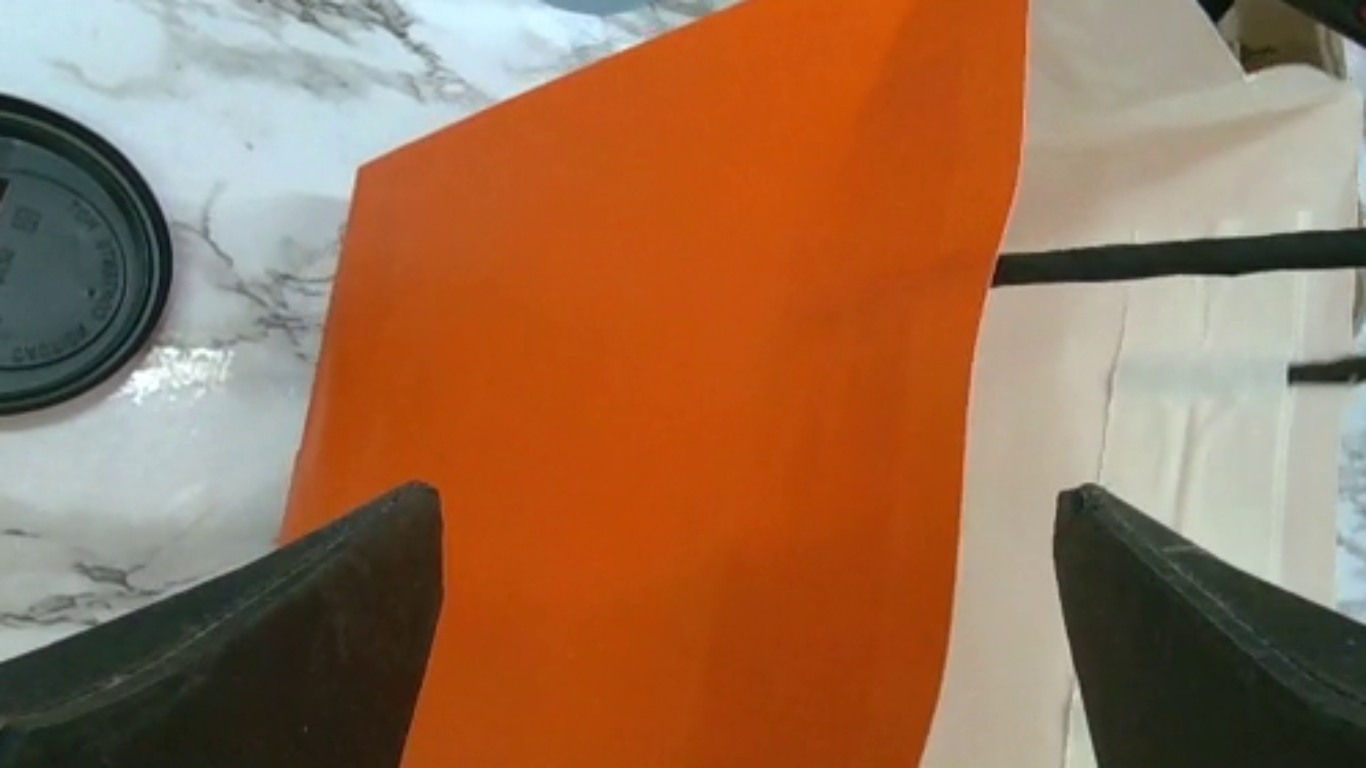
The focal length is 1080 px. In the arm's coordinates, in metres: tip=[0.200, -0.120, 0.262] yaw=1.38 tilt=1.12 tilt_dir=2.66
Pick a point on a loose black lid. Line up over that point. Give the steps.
Loose black lid: at (23, 286)
Where the gripper would land: (401, 536)
Error right in the image ≈ -0.113 m
Error up in the image ≈ 0.072 m
Image right, in the arm's axes = (cos(yaw), sin(yaw)) = (cos(1.38), sin(1.38)) = (0.190, 0.982)
Image up, in the arm's axes = (-sin(yaw), cos(yaw)) = (-0.982, 0.190)
Move = error right × image right + error up × image up = -0.113 × (0.190, 0.982) + 0.072 × (-0.982, 0.190) = (-0.092, -0.097) m
New position = tip + move = (0.200, -0.120) + (-0.092, -0.097) = (0.108, -0.217) m
Length of the move = √((-0.092)² + (-0.097)²) = 0.134 m
Already lined up (within 0.02 m)? 0.134 ≥ 0.02, so no
